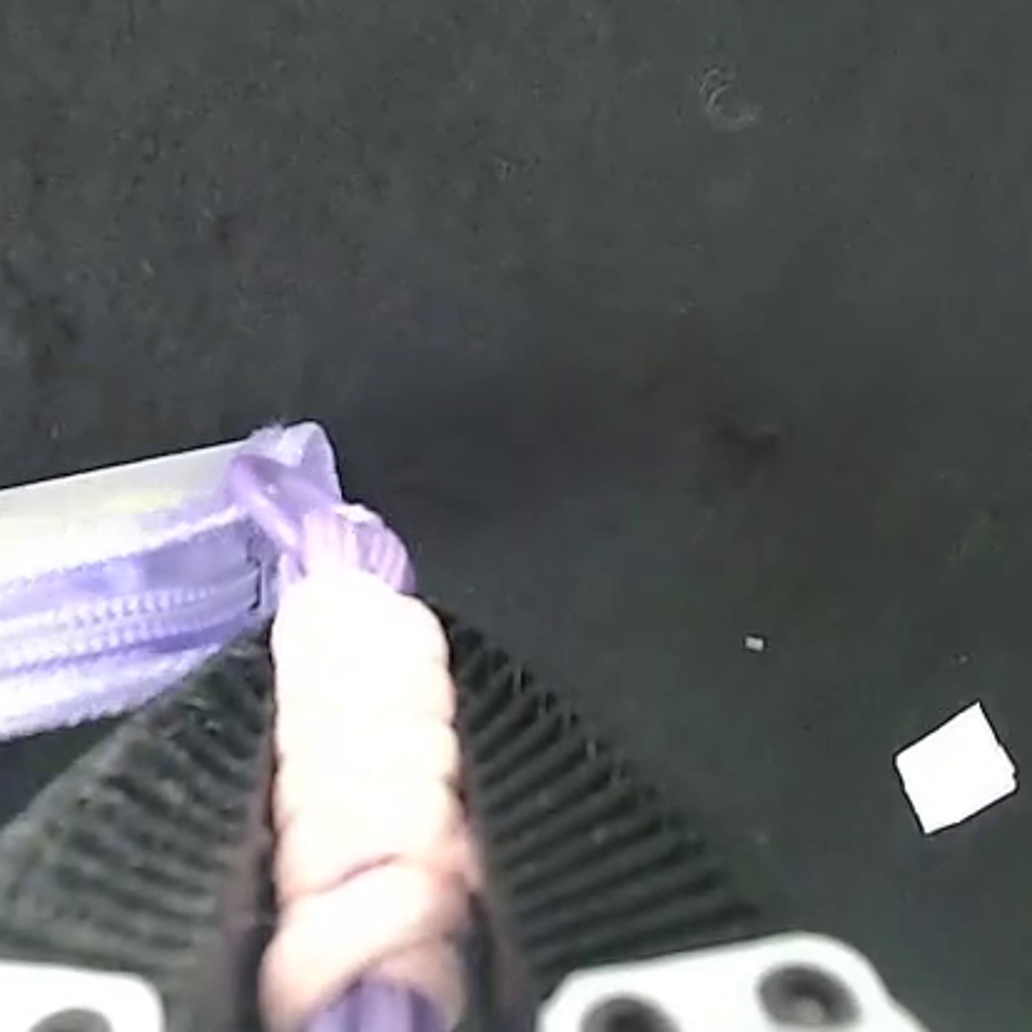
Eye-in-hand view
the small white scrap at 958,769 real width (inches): 1
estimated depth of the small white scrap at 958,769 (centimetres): 26
